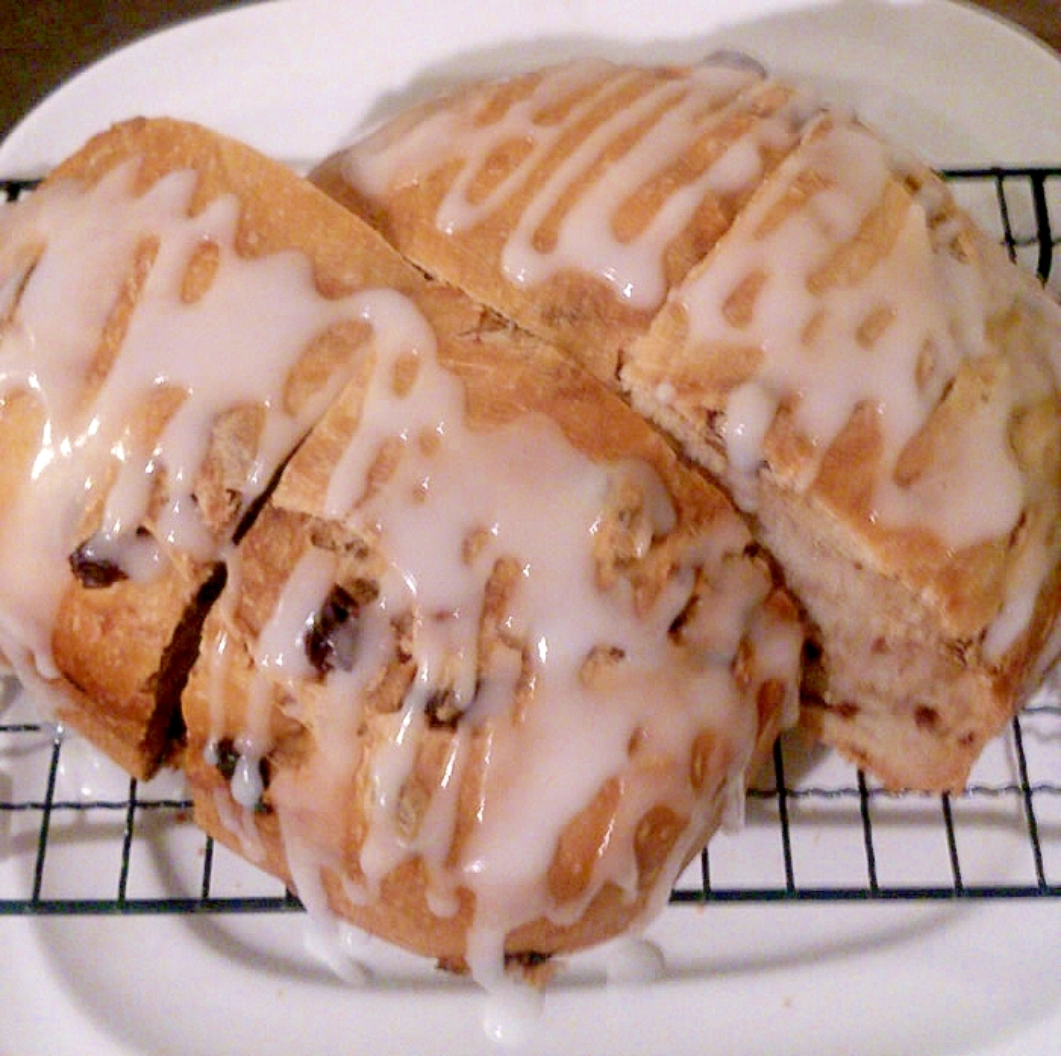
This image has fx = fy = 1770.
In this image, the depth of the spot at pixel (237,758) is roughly 31.7 cm.
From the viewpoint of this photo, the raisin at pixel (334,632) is 30.5 cm away.
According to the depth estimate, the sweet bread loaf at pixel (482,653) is 30.4 cm from the camera.
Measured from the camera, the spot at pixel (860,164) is 33.1 cm away.
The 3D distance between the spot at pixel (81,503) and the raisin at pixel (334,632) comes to 5.3 cm.
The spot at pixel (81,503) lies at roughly 31.8 cm from the camera.
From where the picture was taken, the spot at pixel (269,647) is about 30.7 cm away.
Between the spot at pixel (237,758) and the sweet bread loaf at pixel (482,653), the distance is 5.0 cm.
